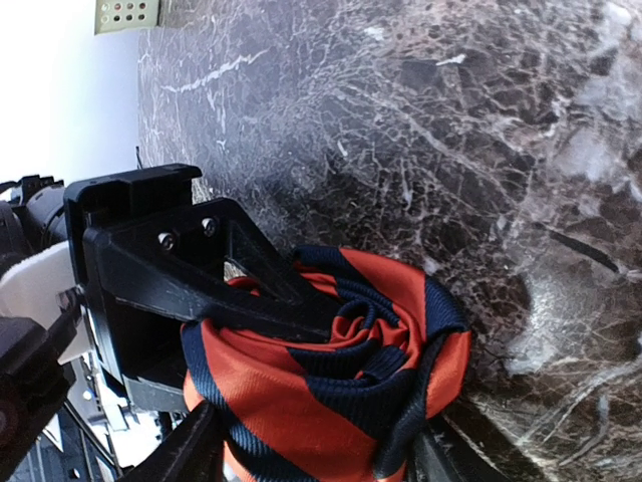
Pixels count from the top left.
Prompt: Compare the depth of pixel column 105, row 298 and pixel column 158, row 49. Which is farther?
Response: pixel column 158, row 49

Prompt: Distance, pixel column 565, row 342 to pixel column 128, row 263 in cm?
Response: 12.2

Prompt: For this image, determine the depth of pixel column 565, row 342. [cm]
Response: 6.1

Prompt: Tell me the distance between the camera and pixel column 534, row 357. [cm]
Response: 6.8

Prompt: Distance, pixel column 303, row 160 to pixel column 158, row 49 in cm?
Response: 34.7

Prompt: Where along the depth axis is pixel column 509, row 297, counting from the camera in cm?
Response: 7.2

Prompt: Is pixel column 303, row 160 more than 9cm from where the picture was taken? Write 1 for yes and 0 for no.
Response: 1

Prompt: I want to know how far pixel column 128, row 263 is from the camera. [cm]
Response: 9.8

